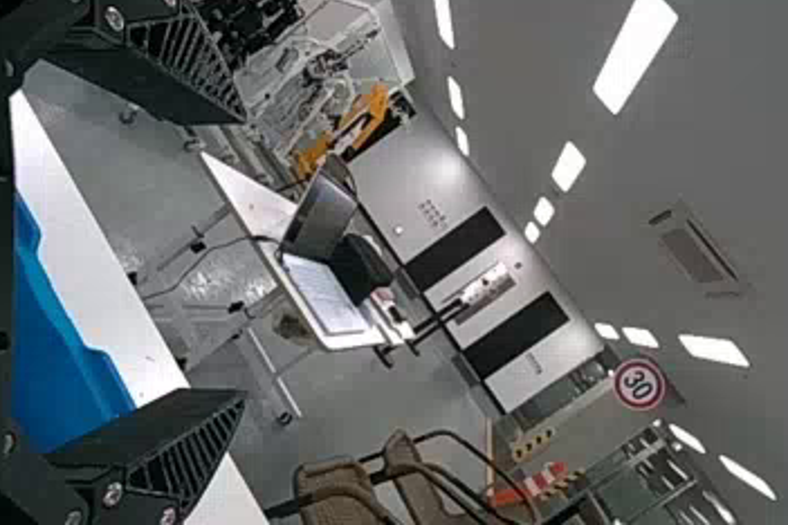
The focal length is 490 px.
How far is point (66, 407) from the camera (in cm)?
27.7
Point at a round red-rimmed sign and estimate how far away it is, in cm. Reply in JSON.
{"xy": [638, 378], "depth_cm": 453.9}
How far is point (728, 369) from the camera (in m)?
4.98
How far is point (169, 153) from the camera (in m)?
3.13
